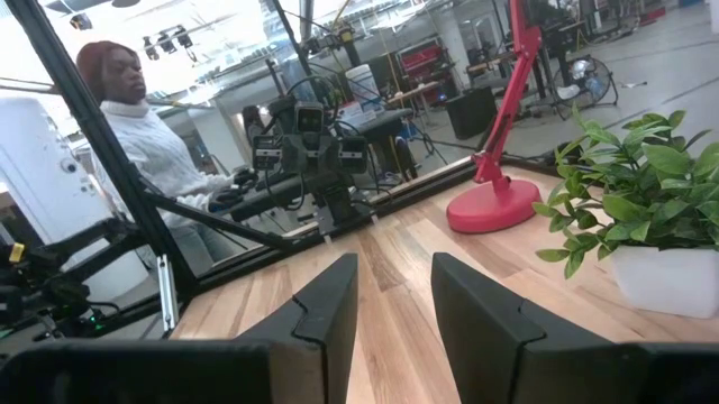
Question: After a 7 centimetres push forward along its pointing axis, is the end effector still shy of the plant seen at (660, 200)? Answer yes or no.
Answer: Yes.

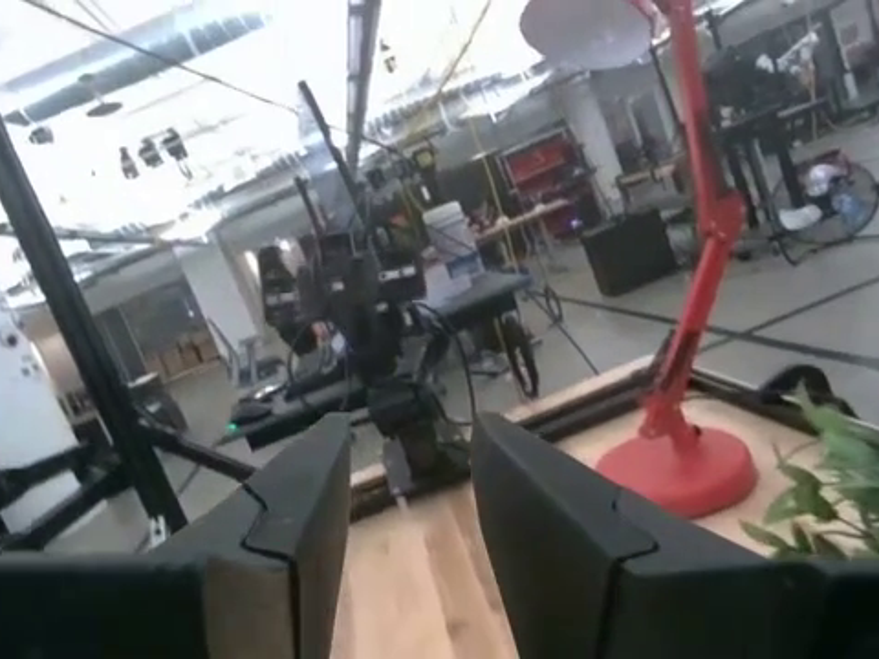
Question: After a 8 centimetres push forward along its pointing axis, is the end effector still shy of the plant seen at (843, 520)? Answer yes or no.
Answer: Yes.

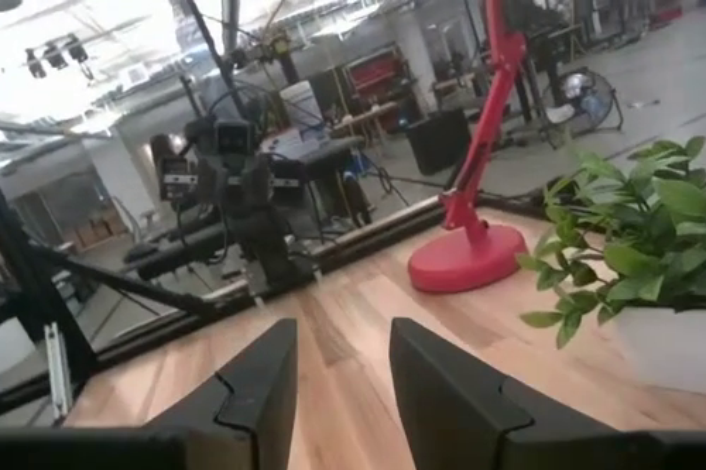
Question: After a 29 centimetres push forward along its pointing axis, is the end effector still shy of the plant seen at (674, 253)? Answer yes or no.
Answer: No.

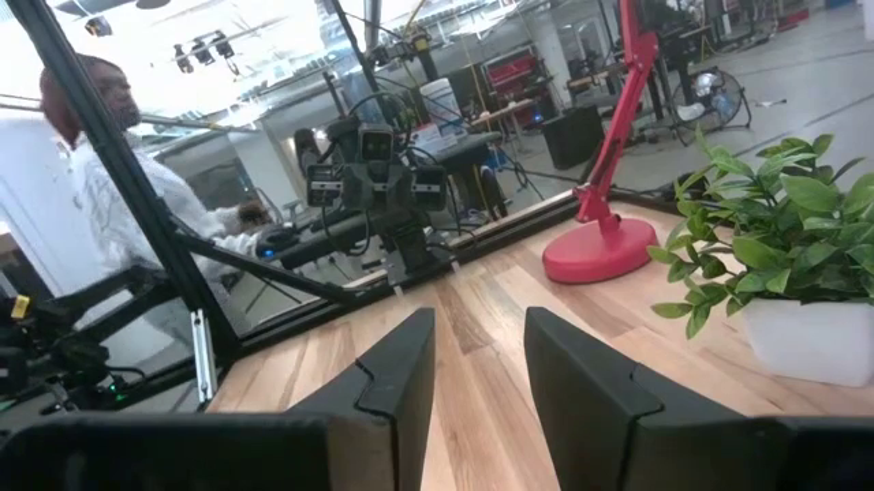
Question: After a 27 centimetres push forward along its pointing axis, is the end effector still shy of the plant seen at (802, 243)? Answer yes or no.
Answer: No.

